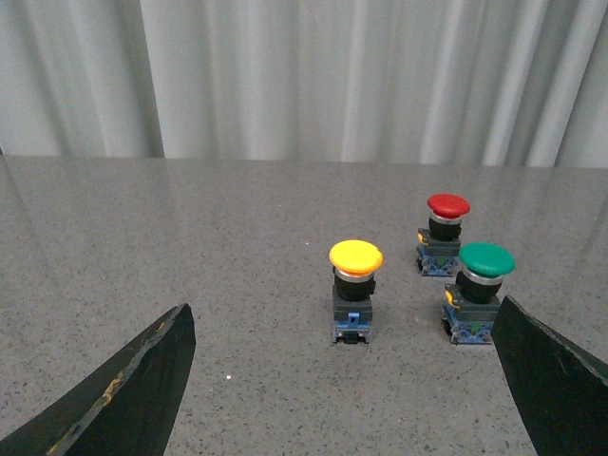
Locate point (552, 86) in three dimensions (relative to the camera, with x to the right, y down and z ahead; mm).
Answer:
(405, -239, 611)

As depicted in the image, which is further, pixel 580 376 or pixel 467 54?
pixel 467 54

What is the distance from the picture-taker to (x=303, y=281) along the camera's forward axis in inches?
14.46

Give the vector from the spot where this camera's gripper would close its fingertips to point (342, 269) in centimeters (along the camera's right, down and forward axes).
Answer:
(1.6, 0.6, 16.0)

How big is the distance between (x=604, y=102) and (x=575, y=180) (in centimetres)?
14.0

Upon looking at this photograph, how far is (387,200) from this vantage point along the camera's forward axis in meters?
0.533

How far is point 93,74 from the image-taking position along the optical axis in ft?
2.000

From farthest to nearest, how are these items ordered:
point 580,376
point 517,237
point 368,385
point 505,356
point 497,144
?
point 497,144, point 517,237, point 368,385, point 505,356, point 580,376

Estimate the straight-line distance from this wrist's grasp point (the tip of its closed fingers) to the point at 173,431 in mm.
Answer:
188

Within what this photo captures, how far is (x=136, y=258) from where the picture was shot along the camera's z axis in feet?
1.313

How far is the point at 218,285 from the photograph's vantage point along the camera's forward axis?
36.1 cm

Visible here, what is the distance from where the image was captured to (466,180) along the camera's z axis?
614 mm

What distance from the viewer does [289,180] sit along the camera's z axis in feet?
1.987

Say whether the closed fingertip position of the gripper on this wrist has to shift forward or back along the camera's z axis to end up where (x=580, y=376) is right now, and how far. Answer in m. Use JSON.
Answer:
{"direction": "back", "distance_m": 0.029}

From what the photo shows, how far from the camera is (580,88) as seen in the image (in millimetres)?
617

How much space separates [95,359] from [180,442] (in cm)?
10.4

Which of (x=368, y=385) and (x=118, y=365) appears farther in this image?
(x=368, y=385)

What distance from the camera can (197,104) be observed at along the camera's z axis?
0.647 m

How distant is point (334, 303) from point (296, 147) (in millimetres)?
457

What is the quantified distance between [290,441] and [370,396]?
2.44 inches

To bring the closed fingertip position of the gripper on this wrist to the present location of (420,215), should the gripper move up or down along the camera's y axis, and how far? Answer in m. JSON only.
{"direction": "up", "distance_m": 0.042}

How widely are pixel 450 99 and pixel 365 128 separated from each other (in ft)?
0.476

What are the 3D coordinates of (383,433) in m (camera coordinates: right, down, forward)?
(0.049, 0.122, 0.230)

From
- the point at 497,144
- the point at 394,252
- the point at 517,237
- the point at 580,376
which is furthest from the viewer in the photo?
the point at 497,144

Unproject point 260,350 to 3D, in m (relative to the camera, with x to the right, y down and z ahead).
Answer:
(-0.033, 0.089, 0.290)

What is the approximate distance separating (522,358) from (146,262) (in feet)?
1.229

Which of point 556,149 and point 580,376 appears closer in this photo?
point 580,376
